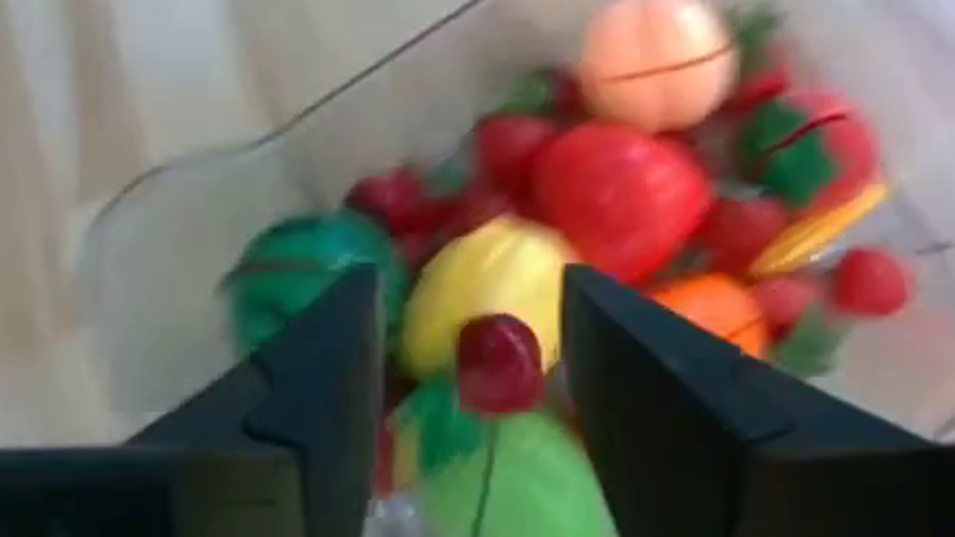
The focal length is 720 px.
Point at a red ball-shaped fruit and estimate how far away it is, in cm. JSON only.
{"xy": [870, 272], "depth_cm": 24.7}
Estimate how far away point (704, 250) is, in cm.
24.7
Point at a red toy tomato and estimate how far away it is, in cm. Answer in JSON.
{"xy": [623, 189], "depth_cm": 22.6}
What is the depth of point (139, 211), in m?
0.291
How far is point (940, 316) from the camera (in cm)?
26.6
